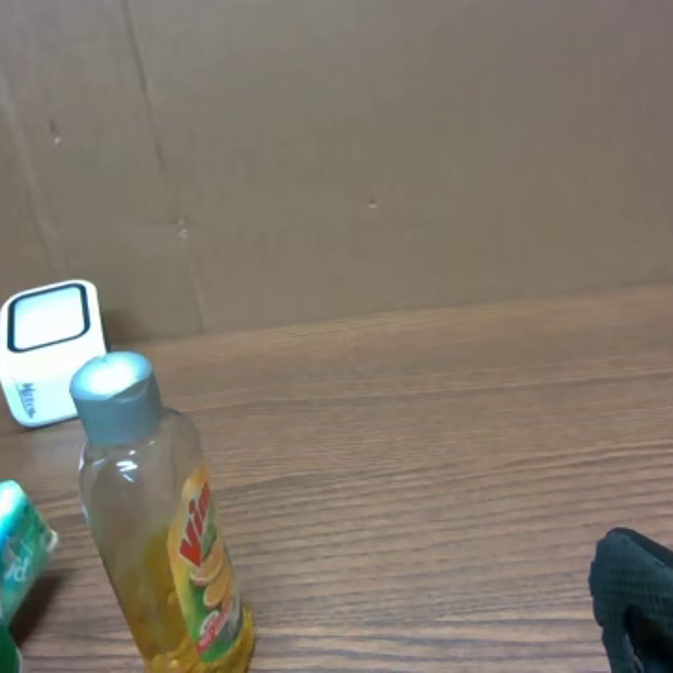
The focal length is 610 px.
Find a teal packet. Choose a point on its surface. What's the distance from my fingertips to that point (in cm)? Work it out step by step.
Where the fingertips would meet: at (301, 556), depth ≈ 9.5 cm
Teal packet: at (12, 524), depth ≈ 31.4 cm
Ahead = object depth - fingertip depth = 31.4 - 9.5 = 21.9 cm
Right of the fingertips ≈ -15.2 cm
Down from the fingertips ≈ 6.4 cm
Straight-line distance = √(ahead² + right² + down²) = √(21.9² + (-15.2)² + 6.4²) = 27.4 cm
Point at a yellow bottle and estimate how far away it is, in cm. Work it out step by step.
Position in the image: (144, 473)
Opposite edges: (93, 537), (213, 501)
Apparent span = √((213 - 93)² + (537 - 501)²) = 125 px
True span ≈ 4.9 cm
Distance from the camera = focal length × true span / apparent span = 610 × 4.9 / 125 = 23.9 cm
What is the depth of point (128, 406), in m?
0.220
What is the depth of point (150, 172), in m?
0.595
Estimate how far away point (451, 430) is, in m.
0.433
